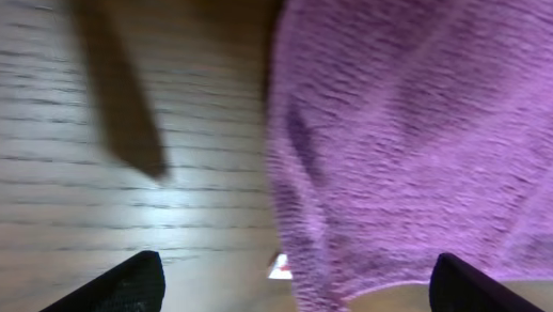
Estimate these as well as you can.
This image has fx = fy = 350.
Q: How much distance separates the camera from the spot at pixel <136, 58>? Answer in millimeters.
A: 92 millimeters
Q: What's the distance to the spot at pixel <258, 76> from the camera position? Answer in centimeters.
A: 10.3 centimeters
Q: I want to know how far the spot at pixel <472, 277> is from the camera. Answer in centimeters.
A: 7.6 centimeters
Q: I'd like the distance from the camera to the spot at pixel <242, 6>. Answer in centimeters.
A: 9.2 centimeters
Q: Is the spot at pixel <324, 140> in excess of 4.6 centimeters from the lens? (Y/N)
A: Y
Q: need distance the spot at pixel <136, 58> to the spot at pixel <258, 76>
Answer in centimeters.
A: 3.4 centimeters
